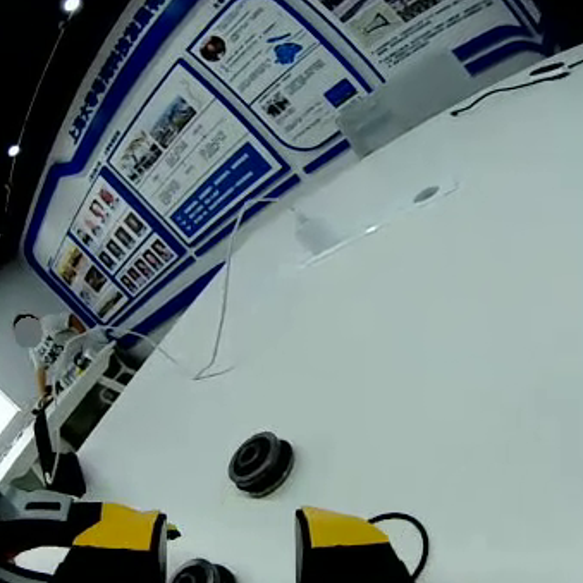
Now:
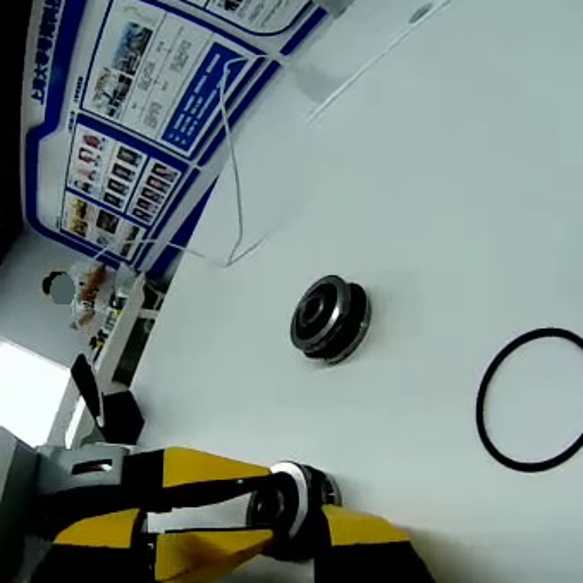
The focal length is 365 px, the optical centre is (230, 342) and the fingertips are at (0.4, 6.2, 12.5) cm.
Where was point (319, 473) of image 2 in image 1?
[225, 572]
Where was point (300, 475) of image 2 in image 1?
[210, 570]
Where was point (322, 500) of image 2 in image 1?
out of view
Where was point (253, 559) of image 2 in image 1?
out of view
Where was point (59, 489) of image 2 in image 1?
[12, 518]
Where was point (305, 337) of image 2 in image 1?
[238, 474]
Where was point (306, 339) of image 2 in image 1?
[239, 476]
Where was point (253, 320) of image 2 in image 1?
[201, 442]
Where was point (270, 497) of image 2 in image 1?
[186, 580]
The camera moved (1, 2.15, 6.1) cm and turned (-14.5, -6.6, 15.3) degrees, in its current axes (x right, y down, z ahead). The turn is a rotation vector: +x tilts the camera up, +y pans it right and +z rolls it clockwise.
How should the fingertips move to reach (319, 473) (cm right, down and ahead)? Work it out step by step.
In image 1: (225, 572)
Lens distortion: too large to triangulate
Depth ≈ 13.2 cm
Right of the camera ≈ 3.4 cm
Down from the camera ≈ 5.1 cm
Offset = (right, down, depth) - fingertips = (3.4, 5.1, 13.2) - (0.4, 6.2, 12.5) = (3.0, -1.1, 0.7) cm
Would closing now pinch that exact spot? maybe
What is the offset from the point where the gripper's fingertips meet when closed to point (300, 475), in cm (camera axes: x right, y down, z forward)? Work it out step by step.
In image 1: (210, 570)
Lens distortion: too large to triangulate
Depth ≈ 13.1 cm
Right of the camera ≈ 2.7 cm
Down from the camera ≈ 5.1 cm
Offset = (right, down, depth) - fingertips = (2.7, 5.1, 13.1) - (0.4, 6.2, 12.5) = (2.3, -1.1, 0.6) cm
Would closing now pinch that exact spot? maybe
